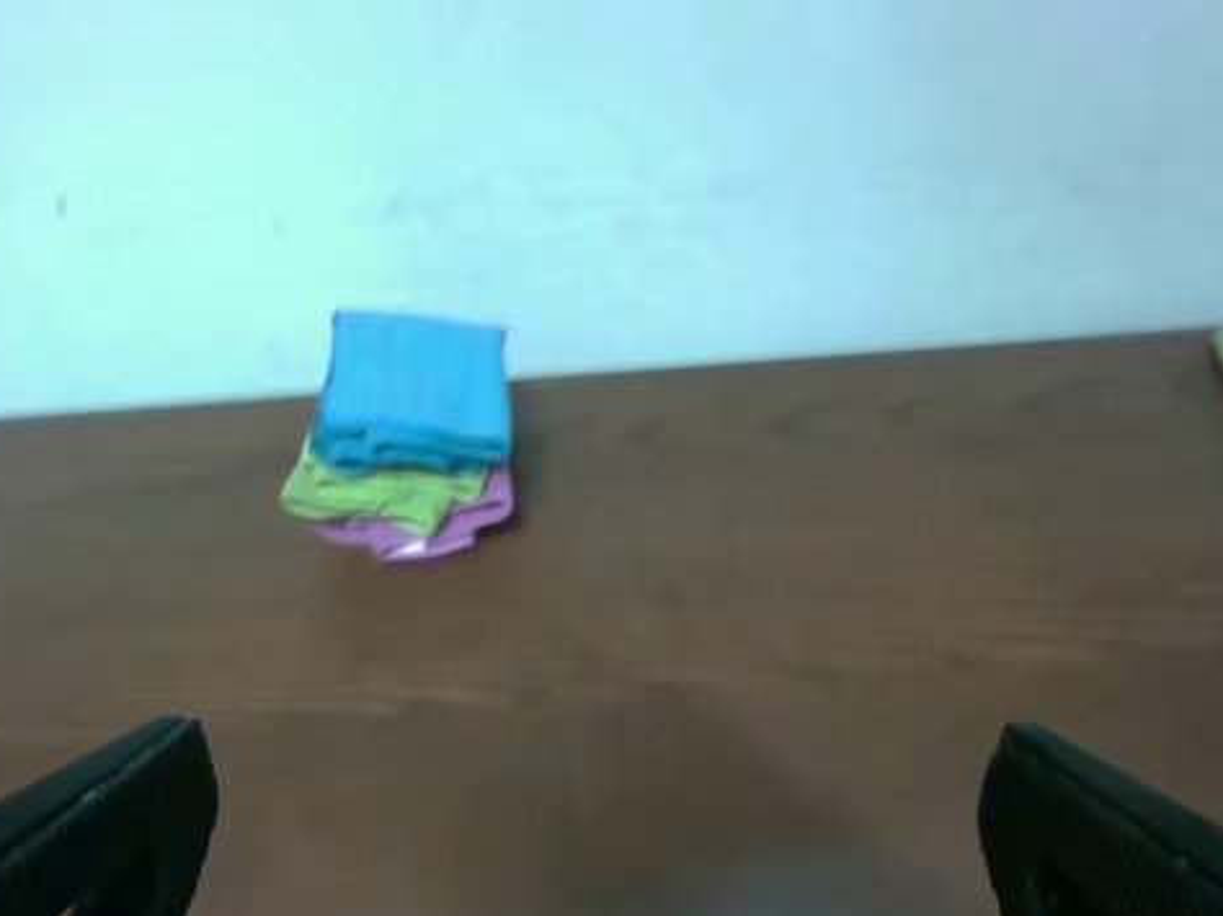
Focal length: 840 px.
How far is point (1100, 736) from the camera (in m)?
0.43
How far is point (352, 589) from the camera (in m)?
0.55
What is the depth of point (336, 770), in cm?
44.0
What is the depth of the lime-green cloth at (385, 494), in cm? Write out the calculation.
Actual size ≈ 10.9 cm
Opposite edges: (285, 483), (452, 502)
Size in the image = √((452 − 285)² + (502 − 483)²) = 168 px
Depth = focal length × actual size ÷ size in the image = 840 × 10.9 ÷ 168 = 54.5 cm
